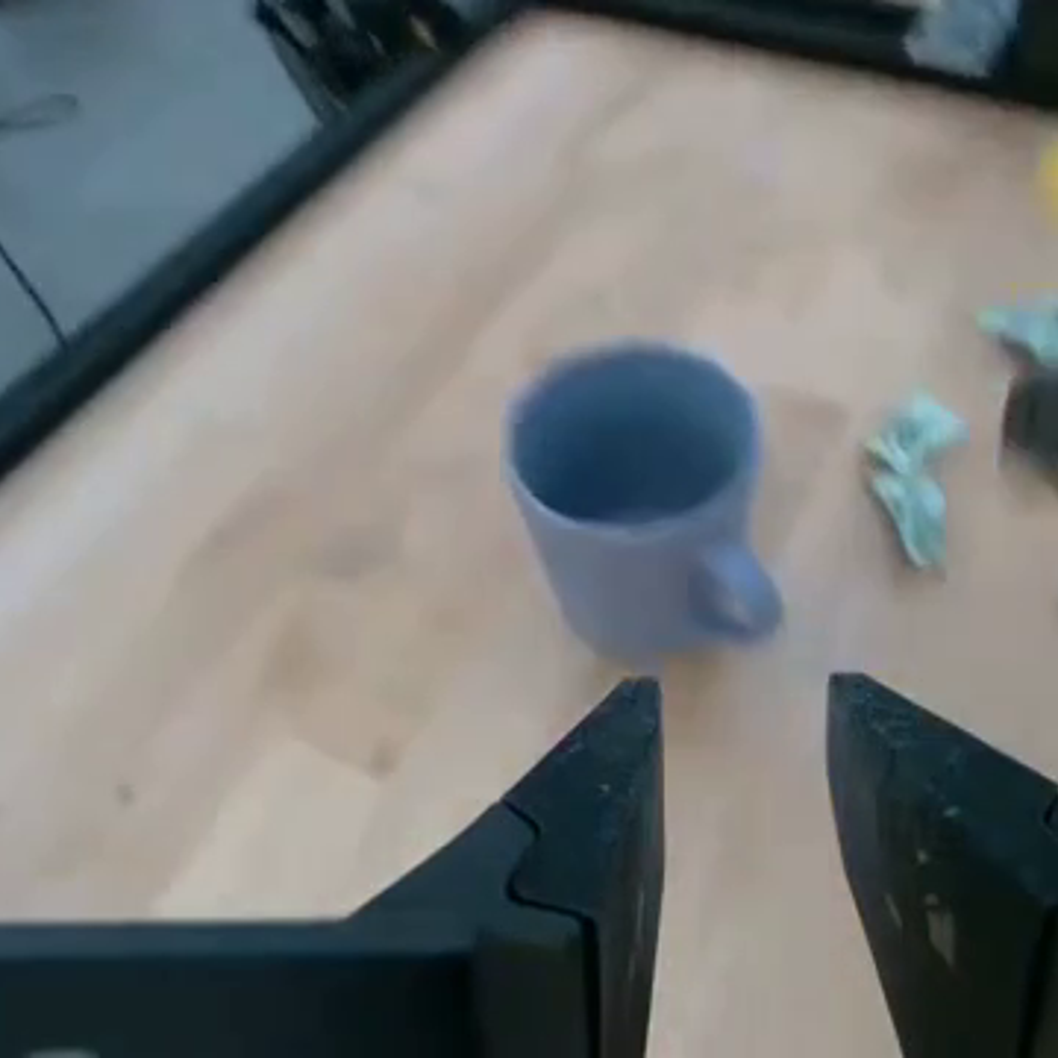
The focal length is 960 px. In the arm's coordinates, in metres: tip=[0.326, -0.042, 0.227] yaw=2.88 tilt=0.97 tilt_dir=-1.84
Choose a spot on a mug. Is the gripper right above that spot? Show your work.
Mug: pixel (630, 445)
Where the gripper would land: (675, 1035)
Gap right in the image: about -0.017 m
Gap up in the image: about 0.198 m
Image right, in the arm's axes = (cos(yaw), sin(yaw)) = (cos(2.88), sin(2.88)) = (-0.966, 0.259)
Image up, in the arm's axes = (-sin(yaw), cos(yaw)) = (-0.259, -0.966)
Move = gap right * image right + gap up * image up = -0.017 * (-0.966, 0.259) + 0.198 * (-0.259, -0.966) = (-0.035, -0.196) m
Goal = tip + move = (0.326, -0.042) + (-0.035, -0.196) = (0.291, -0.238) m
Length of the move = sqrt((-0.035)^2 + (-0.196)^2) = 0.199 m
Lined up (within 0.02 m)? 0.199 >= 0.02, so no
